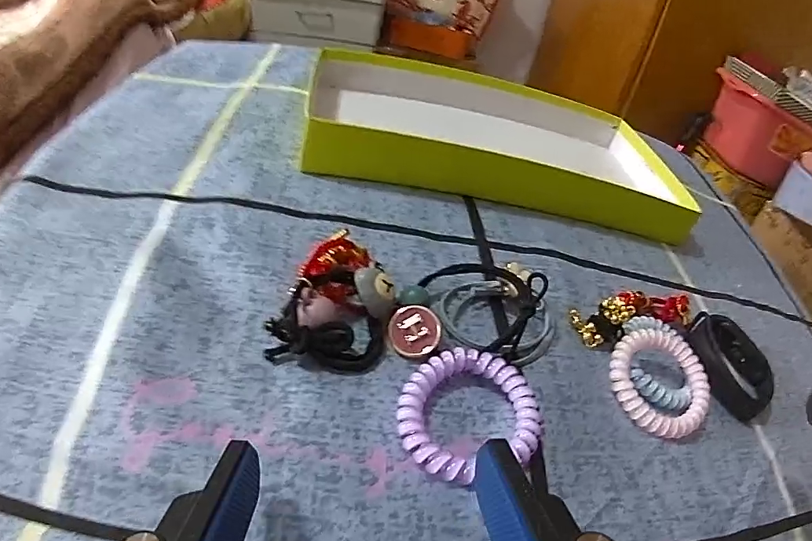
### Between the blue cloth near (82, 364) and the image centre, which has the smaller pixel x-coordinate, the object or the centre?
the object

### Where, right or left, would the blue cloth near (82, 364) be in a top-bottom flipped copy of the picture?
left

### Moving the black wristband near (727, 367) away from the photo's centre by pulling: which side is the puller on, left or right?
right

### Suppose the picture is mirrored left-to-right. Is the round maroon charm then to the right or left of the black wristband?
right

